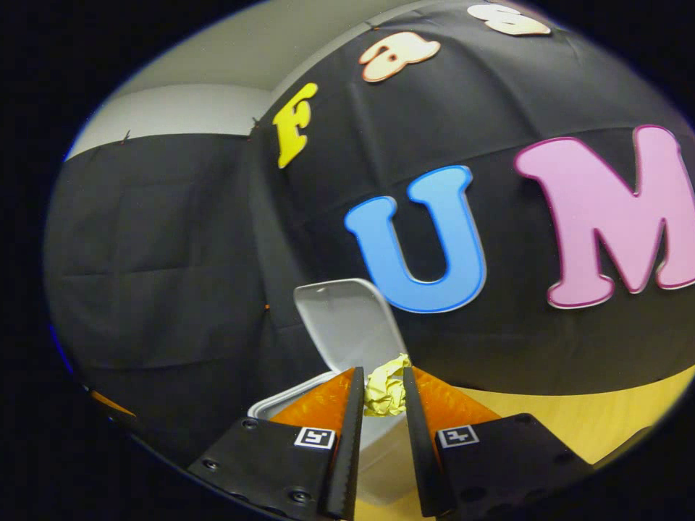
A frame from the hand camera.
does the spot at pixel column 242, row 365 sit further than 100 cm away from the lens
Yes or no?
No

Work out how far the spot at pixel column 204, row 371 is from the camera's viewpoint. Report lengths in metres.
Looks like 0.548 m.

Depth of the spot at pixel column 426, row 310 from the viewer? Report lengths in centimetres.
Depth: 45.5 cm.

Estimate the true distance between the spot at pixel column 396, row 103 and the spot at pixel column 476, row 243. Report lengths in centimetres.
The distance is about 36.0 cm.

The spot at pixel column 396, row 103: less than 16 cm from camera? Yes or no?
No

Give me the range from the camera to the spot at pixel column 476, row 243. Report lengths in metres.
Roughly 0.333 m from the viewpoint.

